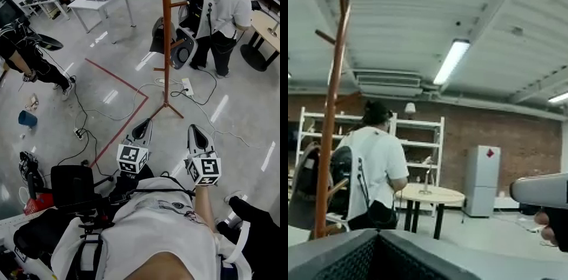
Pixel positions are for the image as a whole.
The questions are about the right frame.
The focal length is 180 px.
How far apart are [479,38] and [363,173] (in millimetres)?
2123

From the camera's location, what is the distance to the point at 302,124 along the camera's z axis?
3160 millimetres

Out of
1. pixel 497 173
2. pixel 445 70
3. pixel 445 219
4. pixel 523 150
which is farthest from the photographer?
pixel 523 150

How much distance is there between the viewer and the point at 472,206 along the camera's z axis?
12.268 ft

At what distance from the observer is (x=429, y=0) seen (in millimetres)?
1733

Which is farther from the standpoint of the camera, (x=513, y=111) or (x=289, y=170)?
(x=513, y=111)

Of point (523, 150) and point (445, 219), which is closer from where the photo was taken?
point (445, 219)

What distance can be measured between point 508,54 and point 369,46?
2220 mm

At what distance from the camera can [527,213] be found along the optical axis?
13.991 feet

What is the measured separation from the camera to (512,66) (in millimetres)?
3100

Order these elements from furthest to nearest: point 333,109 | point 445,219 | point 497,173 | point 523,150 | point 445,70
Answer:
point 523,150, point 497,173, point 445,219, point 445,70, point 333,109

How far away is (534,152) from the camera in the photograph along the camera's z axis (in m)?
4.76

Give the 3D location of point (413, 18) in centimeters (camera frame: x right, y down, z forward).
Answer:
(-10.8, -152.7, 200.8)

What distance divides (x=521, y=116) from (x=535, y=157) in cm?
112.5

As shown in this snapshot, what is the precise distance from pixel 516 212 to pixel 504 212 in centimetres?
37.6

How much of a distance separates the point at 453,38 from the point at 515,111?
112.47 inches

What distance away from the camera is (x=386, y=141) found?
3.748ft

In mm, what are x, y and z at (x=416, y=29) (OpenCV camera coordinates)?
(-85, -1502, 2243)

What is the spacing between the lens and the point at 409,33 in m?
2.31

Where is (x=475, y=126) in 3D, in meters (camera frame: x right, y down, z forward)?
(1.161, -0.326, 4.439)

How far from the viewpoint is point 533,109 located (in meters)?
4.53

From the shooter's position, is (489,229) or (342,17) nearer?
(342,17)

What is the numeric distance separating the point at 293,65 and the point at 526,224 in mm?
5910
